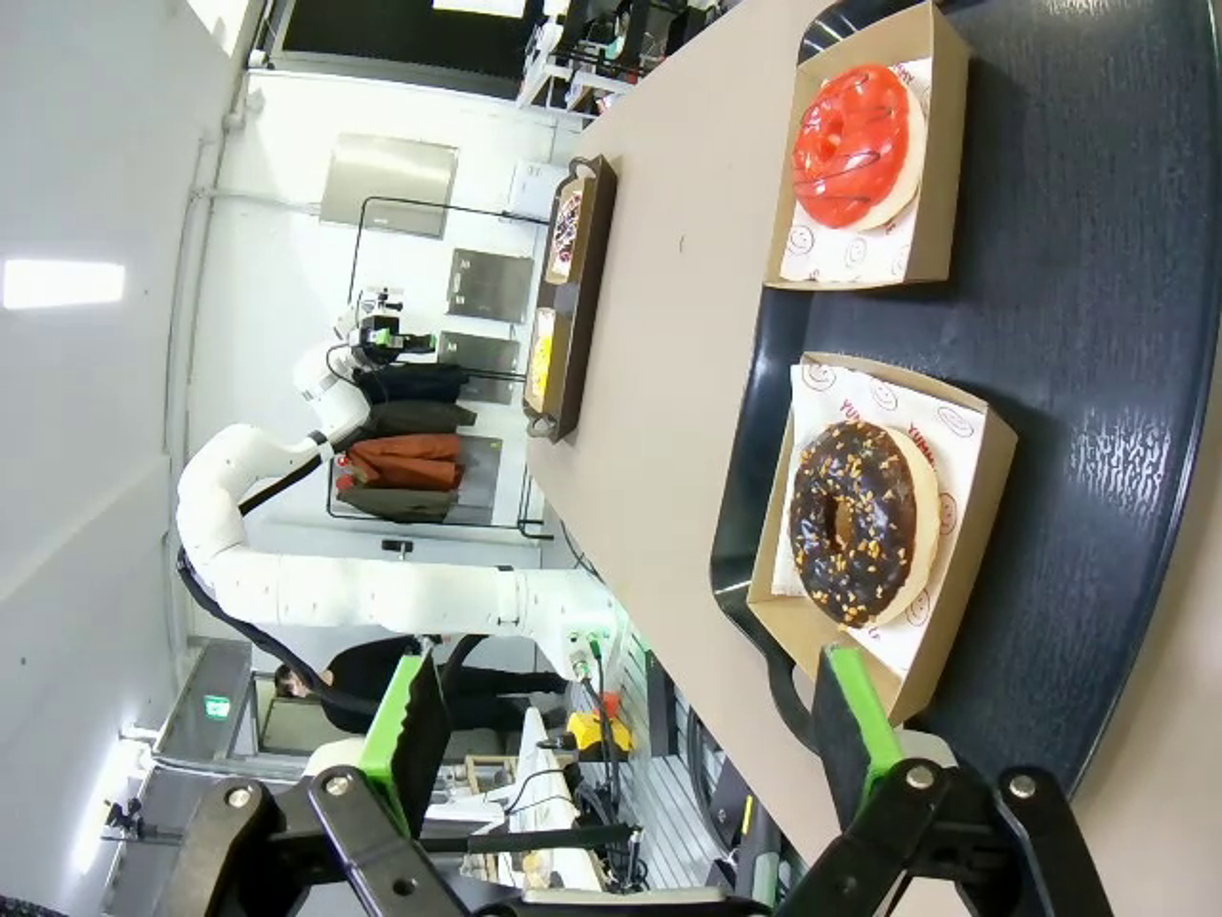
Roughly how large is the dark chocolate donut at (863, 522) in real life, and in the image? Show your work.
Actual size ~ 9.2 cm
Edges: (847, 625), (857, 421)
Size in the image = sqrt((857 - 847)**2 + (625 - 421)**2) = 204 px
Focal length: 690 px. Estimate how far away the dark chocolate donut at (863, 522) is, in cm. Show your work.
Depth = focal length * actual size / size in the image = 690 * 9.2 / 204 = 31.1 cm
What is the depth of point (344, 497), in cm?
400.0
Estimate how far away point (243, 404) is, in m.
3.763
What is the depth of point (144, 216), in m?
2.571
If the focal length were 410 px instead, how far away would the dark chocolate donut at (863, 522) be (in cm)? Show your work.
Depth = focal length * actual size / size in the image = 410 * 9.2 / 204 = 18.5 cm
